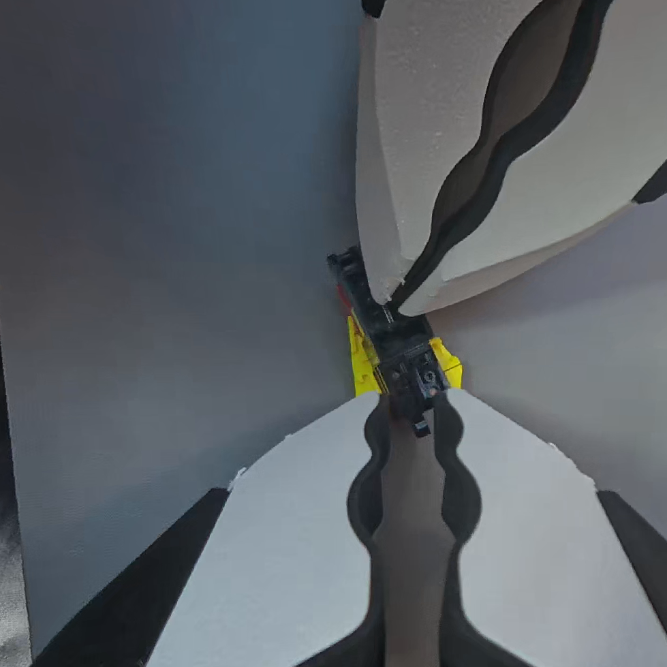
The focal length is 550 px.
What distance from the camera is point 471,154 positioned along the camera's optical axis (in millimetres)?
108

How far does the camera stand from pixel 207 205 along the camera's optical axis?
162 millimetres

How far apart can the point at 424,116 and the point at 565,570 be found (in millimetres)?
82

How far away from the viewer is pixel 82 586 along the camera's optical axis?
14.2 cm

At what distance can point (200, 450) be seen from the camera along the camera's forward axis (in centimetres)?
15.0

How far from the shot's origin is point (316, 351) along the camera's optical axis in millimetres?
157

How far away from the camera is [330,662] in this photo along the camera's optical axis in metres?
0.061

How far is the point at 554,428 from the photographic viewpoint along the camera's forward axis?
15.8 cm

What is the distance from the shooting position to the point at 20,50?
6.47 inches

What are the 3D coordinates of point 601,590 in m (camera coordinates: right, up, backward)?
(0.037, -0.035, -0.066)

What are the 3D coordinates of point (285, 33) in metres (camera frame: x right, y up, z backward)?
(-0.011, 0.078, -0.171)

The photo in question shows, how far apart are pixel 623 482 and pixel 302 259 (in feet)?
0.390

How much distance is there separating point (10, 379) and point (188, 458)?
0.150ft

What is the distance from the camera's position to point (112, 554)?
0.472 feet

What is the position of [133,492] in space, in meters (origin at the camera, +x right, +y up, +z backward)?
(-0.051, -0.043, -0.147)
